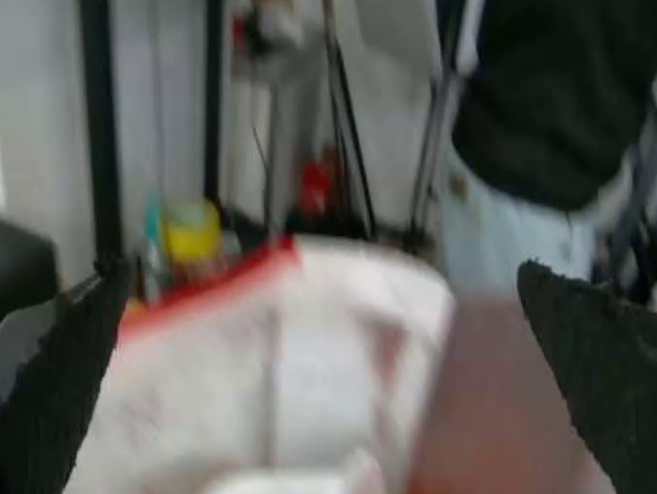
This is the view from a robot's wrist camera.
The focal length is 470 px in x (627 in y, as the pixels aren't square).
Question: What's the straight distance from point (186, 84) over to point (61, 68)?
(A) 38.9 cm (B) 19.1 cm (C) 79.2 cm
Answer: A

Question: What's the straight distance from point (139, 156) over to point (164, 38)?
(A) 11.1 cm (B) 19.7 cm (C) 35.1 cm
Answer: B

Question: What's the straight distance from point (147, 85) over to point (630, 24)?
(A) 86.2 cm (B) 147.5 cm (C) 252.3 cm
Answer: A

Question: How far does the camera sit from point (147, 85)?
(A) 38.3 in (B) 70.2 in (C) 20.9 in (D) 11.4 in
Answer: A

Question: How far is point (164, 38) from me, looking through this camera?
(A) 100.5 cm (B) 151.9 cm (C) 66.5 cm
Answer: A

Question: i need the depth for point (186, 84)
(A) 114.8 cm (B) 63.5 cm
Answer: A

